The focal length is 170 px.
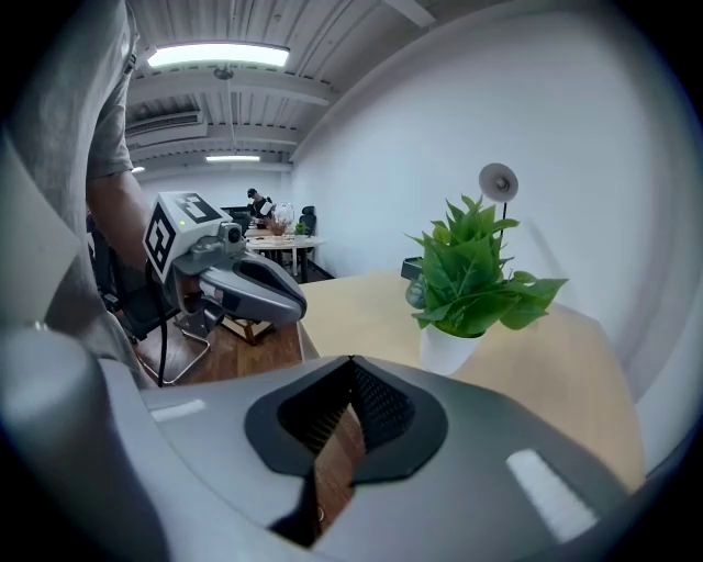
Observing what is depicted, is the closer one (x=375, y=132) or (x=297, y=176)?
(x=375, y=132)

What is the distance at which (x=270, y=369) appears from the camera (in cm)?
97.5

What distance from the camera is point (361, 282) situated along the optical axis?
61.0cm

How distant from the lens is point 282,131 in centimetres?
264.2

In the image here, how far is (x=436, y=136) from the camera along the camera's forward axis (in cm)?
84.7

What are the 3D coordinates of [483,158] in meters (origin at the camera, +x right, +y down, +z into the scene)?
(0.723, -0.658, 0.654)

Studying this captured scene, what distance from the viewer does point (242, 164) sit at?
3.288 meters

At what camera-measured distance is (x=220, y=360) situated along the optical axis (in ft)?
3.107

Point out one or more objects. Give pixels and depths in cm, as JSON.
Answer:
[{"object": "plant", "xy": [475, 273], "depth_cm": 17.4}]

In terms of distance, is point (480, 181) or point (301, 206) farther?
point (301, 206)

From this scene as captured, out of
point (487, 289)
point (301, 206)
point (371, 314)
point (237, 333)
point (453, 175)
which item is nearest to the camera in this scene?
point (487, 289)

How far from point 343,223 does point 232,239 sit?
78.29 inches

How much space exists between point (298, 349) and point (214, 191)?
15.481 feet

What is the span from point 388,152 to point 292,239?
1.142 meters

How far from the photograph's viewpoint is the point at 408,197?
1177mm

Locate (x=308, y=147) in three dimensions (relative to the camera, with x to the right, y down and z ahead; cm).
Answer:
(-87.4, -256.6, 272.5)

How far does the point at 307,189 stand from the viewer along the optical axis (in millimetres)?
2984

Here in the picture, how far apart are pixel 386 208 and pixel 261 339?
154.8 cm
